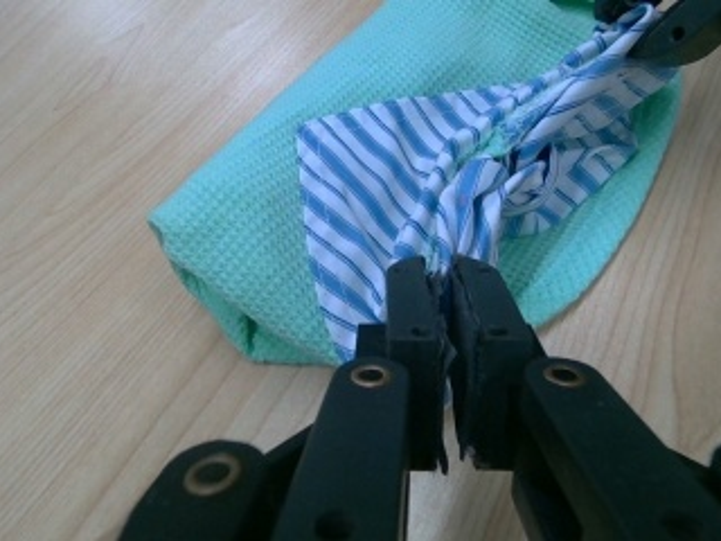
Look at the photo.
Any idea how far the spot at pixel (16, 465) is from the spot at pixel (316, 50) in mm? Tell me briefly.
About 188 mm, straight-line.
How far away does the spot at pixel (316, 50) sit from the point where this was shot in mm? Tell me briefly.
The spot at pixel (316, 50) sits about 213 mm away.
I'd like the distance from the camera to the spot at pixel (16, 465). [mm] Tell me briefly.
The depth is 158 mm.
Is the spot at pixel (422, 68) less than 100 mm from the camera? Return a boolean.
False
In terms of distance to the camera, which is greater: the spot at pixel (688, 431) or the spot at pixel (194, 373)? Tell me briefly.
Looks like the spot at pixel (194, 373).
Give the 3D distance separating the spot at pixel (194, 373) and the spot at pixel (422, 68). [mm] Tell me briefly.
Straight line: 126 mm.
